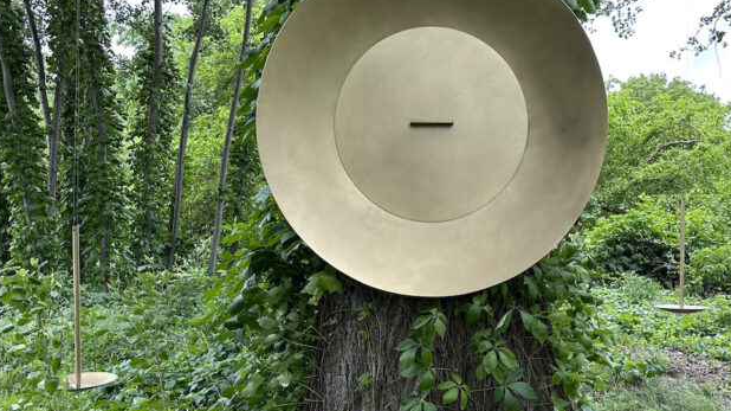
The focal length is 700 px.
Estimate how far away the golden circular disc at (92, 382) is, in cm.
323.8
